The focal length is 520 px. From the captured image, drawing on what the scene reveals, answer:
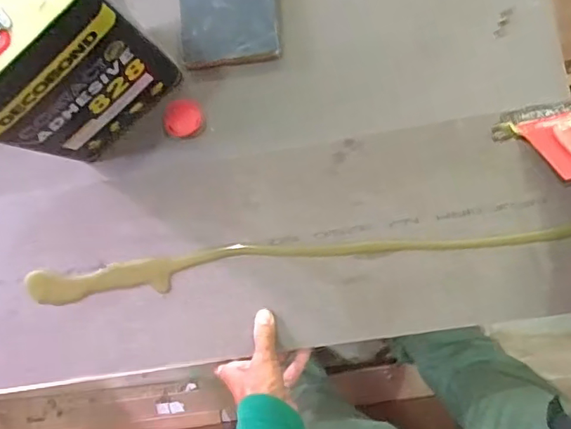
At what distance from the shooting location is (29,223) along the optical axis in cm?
65.6

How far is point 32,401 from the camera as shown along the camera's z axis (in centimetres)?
140.1

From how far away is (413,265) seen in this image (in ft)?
1.861

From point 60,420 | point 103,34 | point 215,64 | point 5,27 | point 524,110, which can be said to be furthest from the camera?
point 60,420

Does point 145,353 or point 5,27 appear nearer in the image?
point 5,27

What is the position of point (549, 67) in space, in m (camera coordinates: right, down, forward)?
(0.291, -0.162, 0.572)

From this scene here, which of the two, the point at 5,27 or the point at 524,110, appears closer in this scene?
the point at 5,27

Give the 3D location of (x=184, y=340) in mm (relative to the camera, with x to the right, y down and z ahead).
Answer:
(-119, 148, 611)

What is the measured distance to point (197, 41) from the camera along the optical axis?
0.606 meters

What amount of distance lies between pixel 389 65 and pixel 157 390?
1.042 meters

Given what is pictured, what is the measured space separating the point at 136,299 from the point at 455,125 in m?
0.412

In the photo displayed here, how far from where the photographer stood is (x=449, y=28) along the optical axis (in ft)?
1.949

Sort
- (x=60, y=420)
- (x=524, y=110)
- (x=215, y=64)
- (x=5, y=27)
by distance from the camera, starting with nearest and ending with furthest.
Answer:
(x=5, y=27), (x=524, y=110), (x=215, y=64), (x=60, y=420)

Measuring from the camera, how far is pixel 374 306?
572 mm

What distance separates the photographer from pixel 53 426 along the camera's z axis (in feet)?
4.420

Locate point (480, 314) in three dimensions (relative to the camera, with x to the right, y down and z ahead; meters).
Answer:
(0.208, 0.106, 0.554)

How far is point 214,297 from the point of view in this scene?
1.920 feet

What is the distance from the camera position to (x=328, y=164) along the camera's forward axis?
1.940ft

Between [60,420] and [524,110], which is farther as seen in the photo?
[60,420]

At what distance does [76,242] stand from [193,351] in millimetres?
196

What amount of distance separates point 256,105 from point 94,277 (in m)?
0.275

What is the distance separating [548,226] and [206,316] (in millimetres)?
384

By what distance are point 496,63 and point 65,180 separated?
20.38 inches
